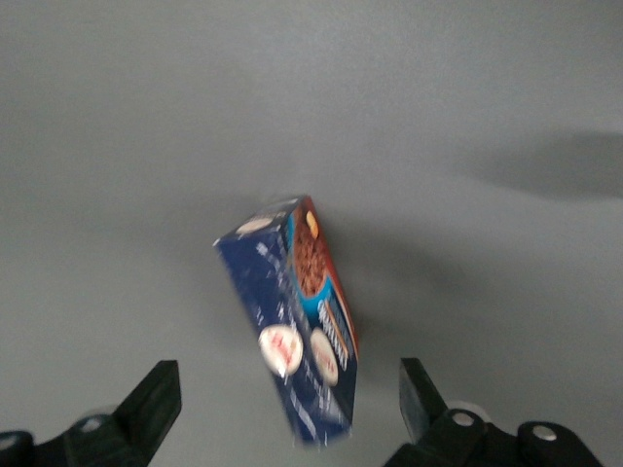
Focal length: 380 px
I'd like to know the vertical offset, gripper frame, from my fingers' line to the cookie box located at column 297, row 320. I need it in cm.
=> 1.7 cm up
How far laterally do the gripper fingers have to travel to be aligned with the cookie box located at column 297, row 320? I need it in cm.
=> 0.5 cm right
